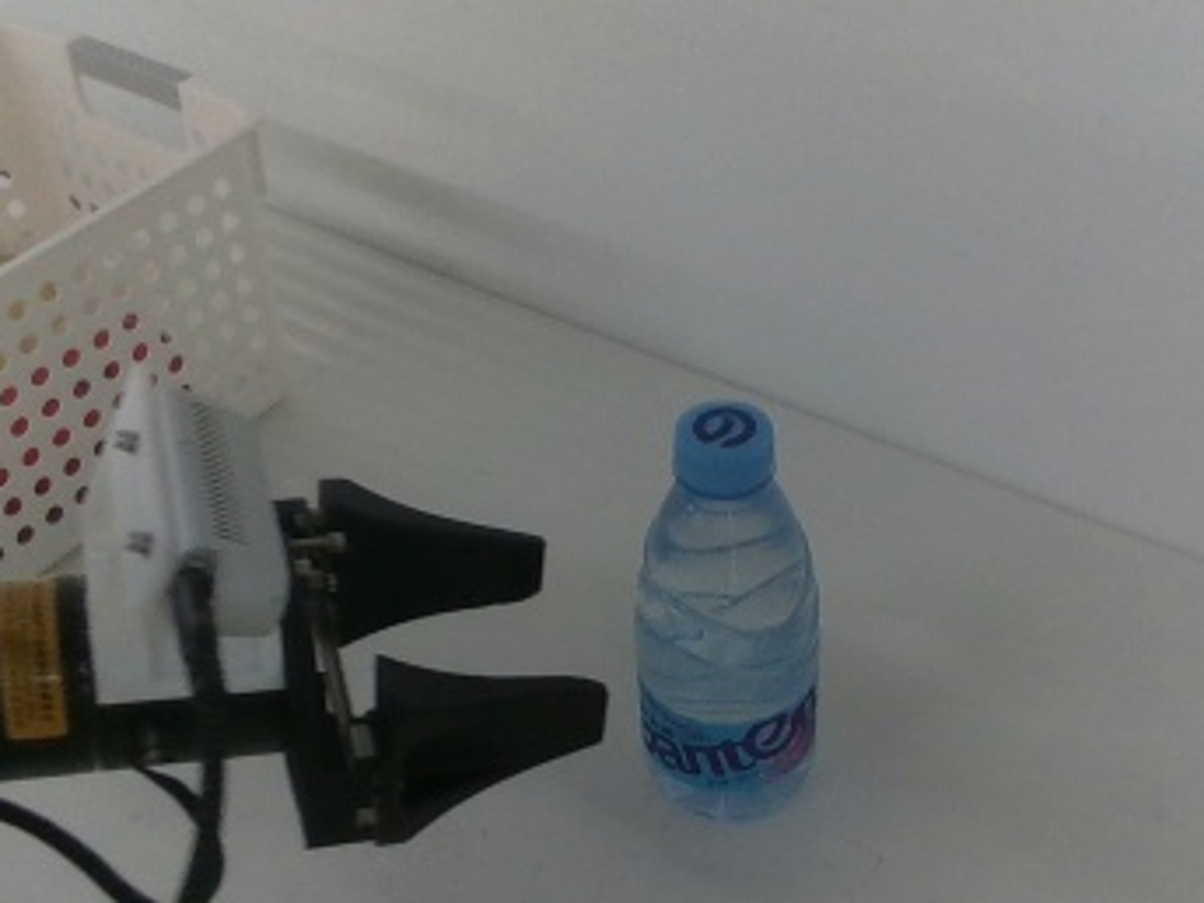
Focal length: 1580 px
Measured across, the bottle comes to 0.061 m.
The bottle lies at roughly 0.512 m from the camera.
